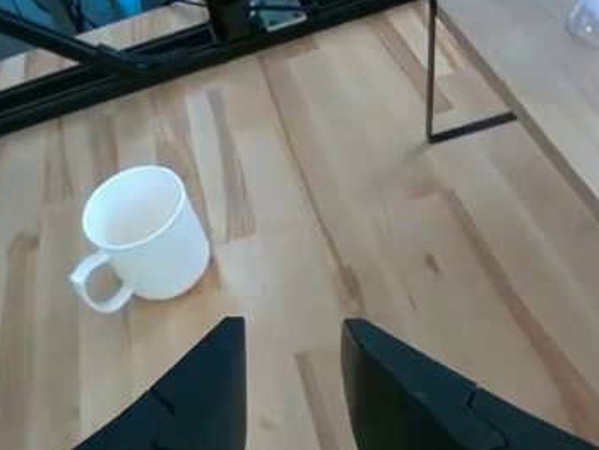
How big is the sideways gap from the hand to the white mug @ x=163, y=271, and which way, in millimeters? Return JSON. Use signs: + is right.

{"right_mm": -85}

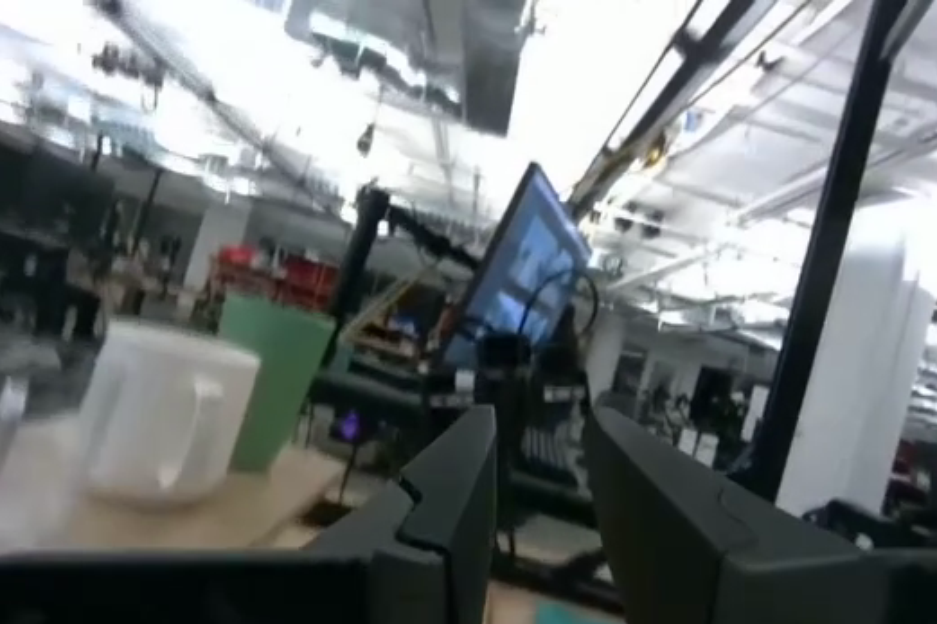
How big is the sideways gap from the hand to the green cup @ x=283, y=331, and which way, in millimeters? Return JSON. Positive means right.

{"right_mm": -172}

